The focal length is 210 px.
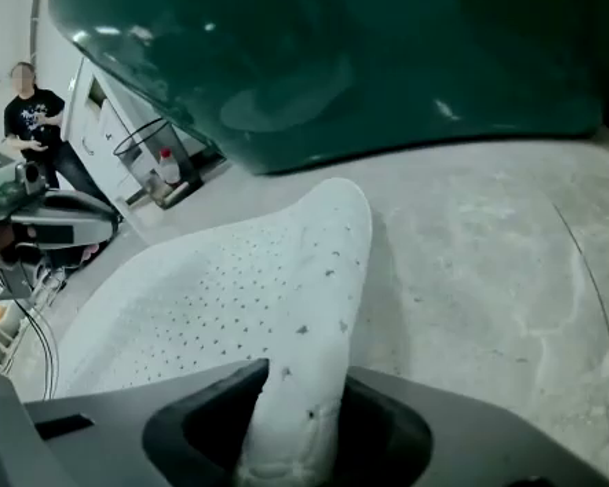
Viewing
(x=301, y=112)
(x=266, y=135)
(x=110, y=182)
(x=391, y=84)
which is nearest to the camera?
(x=391, y=84)

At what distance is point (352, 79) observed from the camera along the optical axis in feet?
0.745

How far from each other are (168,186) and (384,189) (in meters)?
0.689

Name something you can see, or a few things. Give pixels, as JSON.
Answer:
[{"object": "mat", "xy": [290, 377]}]

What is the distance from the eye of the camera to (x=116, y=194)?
0.919 metres

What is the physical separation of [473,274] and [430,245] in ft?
0.131

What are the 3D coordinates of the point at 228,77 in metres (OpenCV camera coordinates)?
(-0.102, -0.234, 0.241)

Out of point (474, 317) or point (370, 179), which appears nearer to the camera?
point (474, 317)

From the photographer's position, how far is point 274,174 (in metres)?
0.422

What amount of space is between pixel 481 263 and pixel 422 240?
49 mm

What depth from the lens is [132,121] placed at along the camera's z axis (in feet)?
1.804

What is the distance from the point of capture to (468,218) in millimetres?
156

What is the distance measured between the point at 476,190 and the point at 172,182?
774mm

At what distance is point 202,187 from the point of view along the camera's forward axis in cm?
62.4

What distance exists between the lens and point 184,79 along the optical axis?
240mm

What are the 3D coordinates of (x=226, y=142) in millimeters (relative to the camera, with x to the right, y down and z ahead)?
(-137, -182, 340)

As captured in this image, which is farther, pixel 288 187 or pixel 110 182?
pixel 110 182

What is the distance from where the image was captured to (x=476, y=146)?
243 mm
